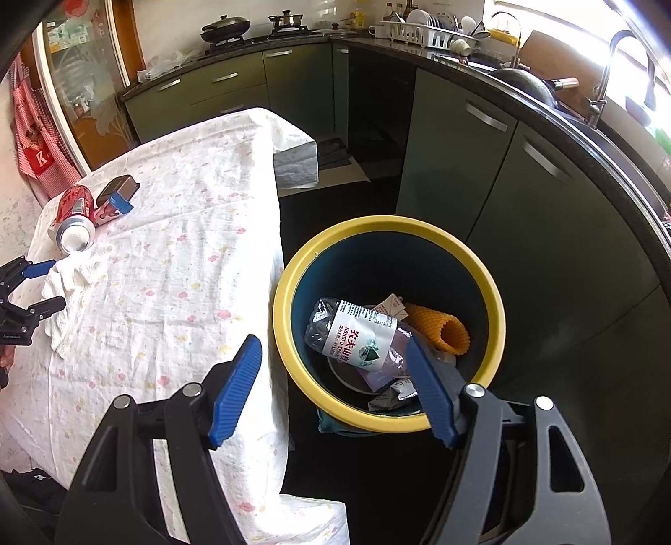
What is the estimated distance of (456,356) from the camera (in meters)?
0.260

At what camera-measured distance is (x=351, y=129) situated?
4.113 ft

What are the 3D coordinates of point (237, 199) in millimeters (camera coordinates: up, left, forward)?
(80, 102, 252)

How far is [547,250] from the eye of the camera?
37.6 cm

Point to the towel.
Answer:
[79, 268]

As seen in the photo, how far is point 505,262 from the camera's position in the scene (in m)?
0.512

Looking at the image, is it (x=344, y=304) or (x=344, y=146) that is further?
(x=344, y=146)

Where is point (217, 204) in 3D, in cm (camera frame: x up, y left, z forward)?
(7.5, 12.4, 25.0)

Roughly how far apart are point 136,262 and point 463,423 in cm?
29.5

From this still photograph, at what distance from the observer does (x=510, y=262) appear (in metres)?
0.494

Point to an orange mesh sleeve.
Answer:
[440,331]

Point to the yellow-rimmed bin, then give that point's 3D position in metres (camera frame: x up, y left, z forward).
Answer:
(289, 272), at (0.002, 0.043, 0.251)

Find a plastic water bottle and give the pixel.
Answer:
(356, 331)

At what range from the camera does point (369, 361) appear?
10.20 inches

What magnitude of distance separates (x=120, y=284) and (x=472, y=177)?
2.321 ft

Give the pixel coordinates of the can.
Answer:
[73,218]

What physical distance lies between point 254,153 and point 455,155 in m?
0.530

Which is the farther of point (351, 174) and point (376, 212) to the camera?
point (351, 174)

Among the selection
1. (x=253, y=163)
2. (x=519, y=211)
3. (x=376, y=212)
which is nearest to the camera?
(x=253, y=163)

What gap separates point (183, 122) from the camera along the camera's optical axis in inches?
44.94

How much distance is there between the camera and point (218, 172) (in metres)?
0.288

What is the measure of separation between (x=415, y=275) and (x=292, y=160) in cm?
34.8
